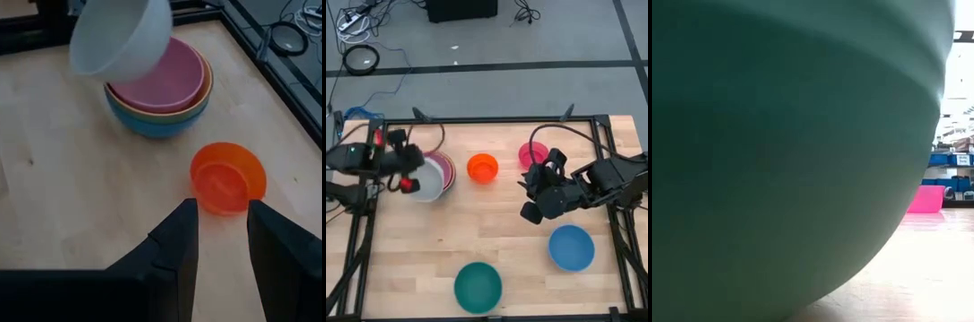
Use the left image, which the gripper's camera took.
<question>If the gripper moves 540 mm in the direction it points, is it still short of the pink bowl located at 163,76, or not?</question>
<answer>No</answer>
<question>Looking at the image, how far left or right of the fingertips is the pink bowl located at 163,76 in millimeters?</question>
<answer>left by 56</answer>
